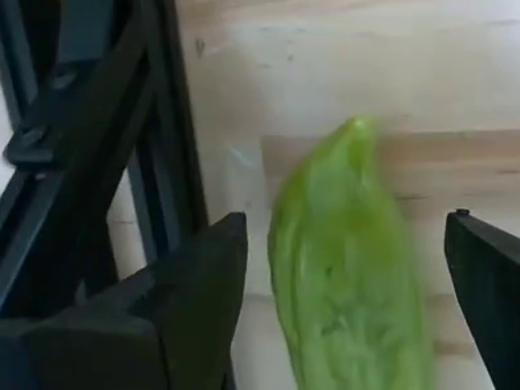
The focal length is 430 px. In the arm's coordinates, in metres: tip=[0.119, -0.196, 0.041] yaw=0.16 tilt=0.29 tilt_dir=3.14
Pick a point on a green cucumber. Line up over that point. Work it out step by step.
Green cucumber: pixel (348, 264)
Spot straight below the gripper: (362, 200)
Gap right in the image: about -0.003 m
Gap up in the image: about -0.020 m
Image right, in the arm's axes = (cos(yaw), sin(yaw)) = (cos(0.16), sin(0.16)) = (0.987, 0.159)
Image up, in the arm's axes = (-sin(yaw), cos(yaw)) = (-0.159, 0.987)
Move = gap right * image right + gap up * image up = -0.003 * (0.987, 0.159) + (-0.020) * (-0.159, 0.987) = (0.000, -0.020) m
Goal = tip + move = (0.119, -0.196) + (0.000, -0.020) = (0.119, -0.216) m
Length of the move = sqrt(0.000^2 + (-0.020)^2) = 0.02000 m
Already lined up (within 0.02 m)? 0.02000 >= 0.02, so no
